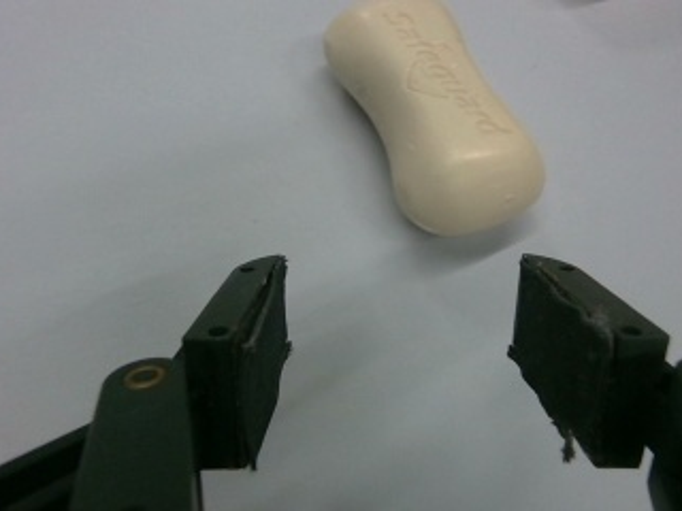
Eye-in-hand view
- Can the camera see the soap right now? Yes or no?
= Yes
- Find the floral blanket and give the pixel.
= Not in this picture
